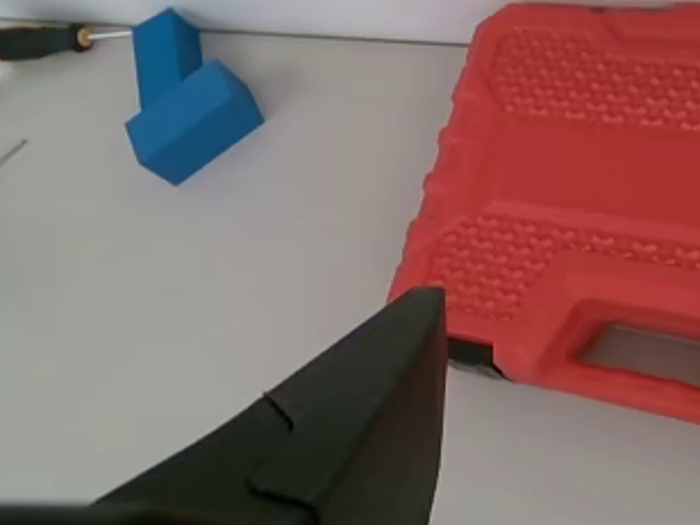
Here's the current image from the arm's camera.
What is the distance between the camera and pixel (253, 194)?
Around 60.9 cm.
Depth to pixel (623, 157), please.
Around 41.8 cm.
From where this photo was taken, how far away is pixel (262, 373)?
Around 55.7 cm.
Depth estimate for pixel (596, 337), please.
Around 44.1 cm.
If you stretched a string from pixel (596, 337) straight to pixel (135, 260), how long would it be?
Around 33.7 cm.
